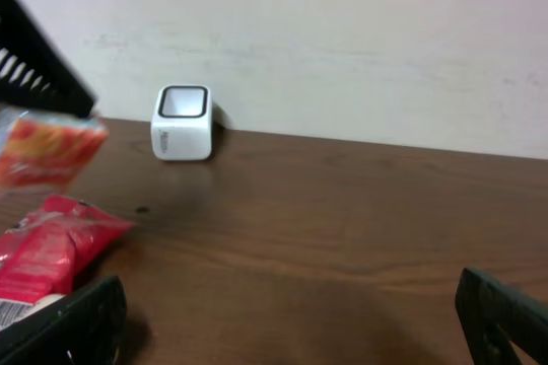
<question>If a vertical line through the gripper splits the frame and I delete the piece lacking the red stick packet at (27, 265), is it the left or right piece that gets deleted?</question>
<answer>Right.</answer>
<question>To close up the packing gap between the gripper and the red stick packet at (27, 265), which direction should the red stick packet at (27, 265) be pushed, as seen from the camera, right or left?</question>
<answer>Right.</answer>
